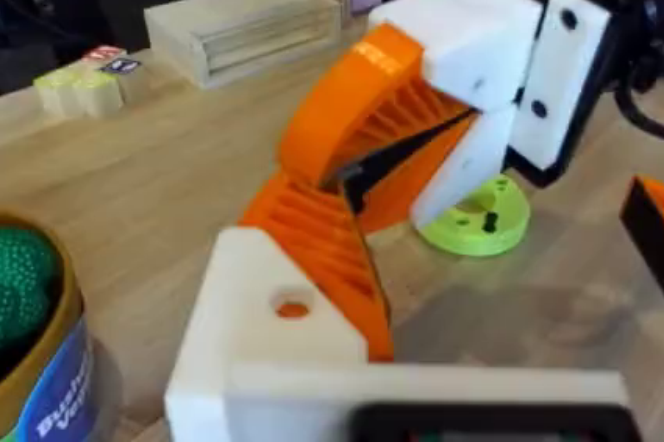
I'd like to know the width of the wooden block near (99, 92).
37mm
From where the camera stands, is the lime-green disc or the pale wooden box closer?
The lime-green disc
